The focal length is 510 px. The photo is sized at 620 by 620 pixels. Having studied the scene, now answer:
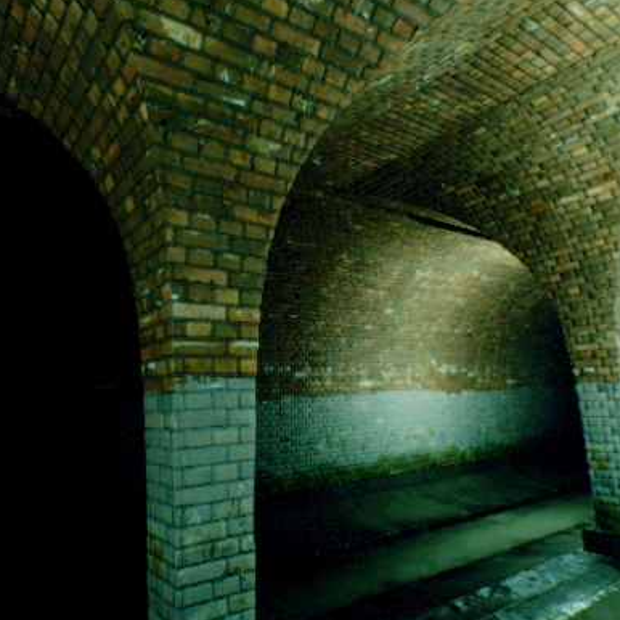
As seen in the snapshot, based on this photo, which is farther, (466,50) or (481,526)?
(481,526)

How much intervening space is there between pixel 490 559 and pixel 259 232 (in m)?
5.71

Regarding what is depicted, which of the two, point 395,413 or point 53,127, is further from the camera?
point 395,413

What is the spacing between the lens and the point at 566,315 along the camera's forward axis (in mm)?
5983

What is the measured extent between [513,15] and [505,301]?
30.2 feet

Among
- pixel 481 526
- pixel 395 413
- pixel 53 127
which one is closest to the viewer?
pixel 53 127

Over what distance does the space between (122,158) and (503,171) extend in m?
4.23

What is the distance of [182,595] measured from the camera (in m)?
2.40

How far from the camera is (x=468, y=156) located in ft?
18.3

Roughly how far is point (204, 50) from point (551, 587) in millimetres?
5045

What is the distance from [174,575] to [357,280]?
7.27 metres

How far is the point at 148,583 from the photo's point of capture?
2.69 meters

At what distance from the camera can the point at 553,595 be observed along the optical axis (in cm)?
440

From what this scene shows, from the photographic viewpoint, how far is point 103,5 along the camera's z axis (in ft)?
7.53

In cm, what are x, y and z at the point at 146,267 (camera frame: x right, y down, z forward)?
(-90, -23, 280)

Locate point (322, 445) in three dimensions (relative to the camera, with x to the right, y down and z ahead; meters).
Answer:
(0.21, 2.46, 9.23)

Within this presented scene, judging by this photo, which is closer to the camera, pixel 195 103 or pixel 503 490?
pixel 195 103

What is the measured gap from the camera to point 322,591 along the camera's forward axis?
594 centimetres

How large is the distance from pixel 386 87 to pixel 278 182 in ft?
6.42

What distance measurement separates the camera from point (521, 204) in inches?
229

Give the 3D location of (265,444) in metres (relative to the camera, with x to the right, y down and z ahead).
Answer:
(-0.75, 2.25, 8.53)

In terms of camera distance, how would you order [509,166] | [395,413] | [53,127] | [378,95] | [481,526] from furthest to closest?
[395,413], [481,526], [509,166], [378,95], [53,127]

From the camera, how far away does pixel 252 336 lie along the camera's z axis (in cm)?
283
